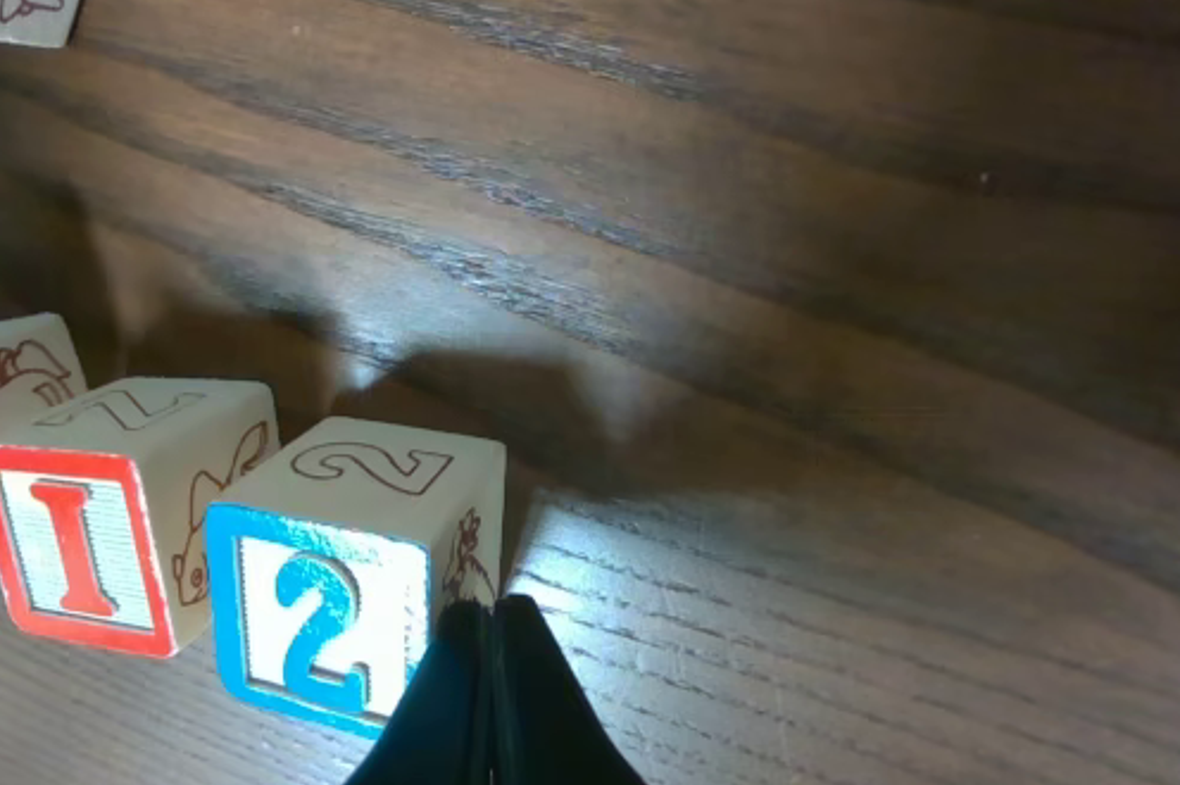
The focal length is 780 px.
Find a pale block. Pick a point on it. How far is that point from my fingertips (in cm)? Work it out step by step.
Where the fingertips would meet: at (479, 658), depth ~ 9.5 cm
Pale block: at (358, 529), depth ~ 8.4 cm
Ahead = object depth - fingertip depth = 8.4 - 9.5 = -1.1 cm
Right of the fingertips ~ -1.3 cm
Down from the fingertips ~ -1.8 cm
Total distance = sqrt(ahead**2 + right**2 + down**2) = sqrt((-1.1)**2 + (-1.3)**2 + (-1.8)**2) = 2.5 cm
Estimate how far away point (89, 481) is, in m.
0.095
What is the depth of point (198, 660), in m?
0.144
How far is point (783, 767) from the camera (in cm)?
11.1
